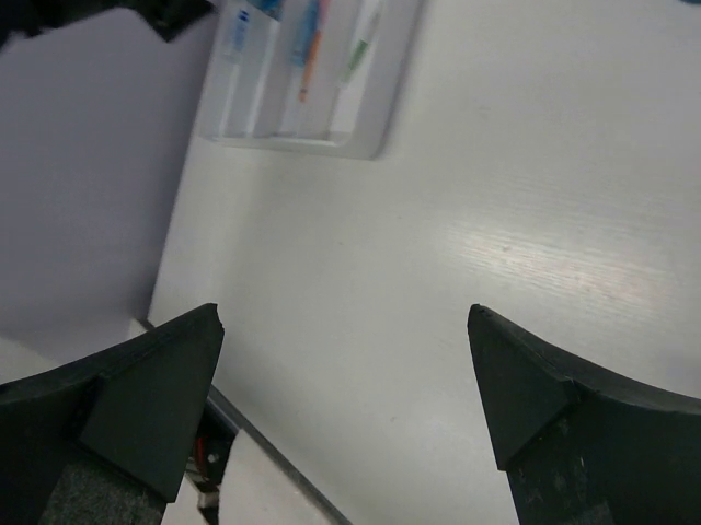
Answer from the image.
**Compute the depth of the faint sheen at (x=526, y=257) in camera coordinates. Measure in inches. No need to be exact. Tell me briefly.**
From where the picture was taken, the faint sheen at (x=526, y=257) is about 12in away.

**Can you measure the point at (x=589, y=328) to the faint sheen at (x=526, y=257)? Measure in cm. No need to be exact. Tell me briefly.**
The Euclidean distance from the point at (x=589, y=328) to the faint sheen at (x=526, y=257) measures 6cm.

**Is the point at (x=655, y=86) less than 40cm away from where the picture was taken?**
Yes

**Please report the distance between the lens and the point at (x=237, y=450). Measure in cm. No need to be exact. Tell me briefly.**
From where the picture was taken, the point at (x=237, y=450) is about 51cm away.

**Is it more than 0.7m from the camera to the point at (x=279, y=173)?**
No

